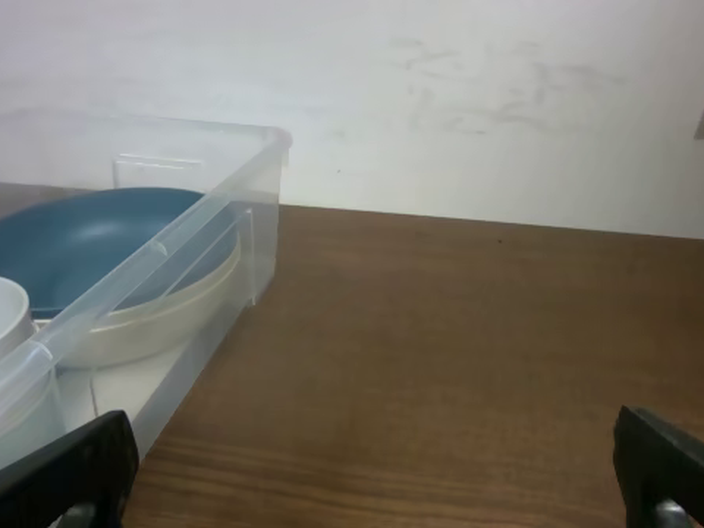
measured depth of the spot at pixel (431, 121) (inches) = 22
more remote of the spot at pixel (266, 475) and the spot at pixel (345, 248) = spot at pixel (345, 248)
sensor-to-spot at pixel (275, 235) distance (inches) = 17
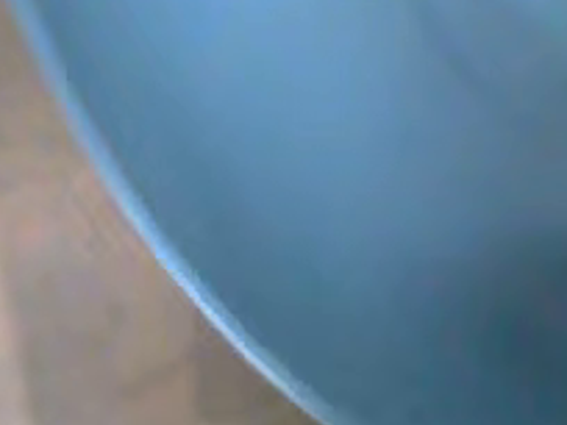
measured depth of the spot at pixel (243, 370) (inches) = 7
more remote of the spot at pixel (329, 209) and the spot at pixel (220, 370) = spot at pixel (220, 370)
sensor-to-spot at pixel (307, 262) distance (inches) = 5
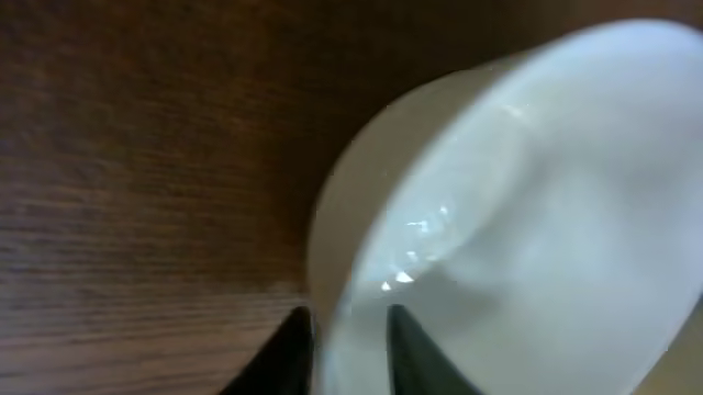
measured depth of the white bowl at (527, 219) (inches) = 5
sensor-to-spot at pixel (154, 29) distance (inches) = 3
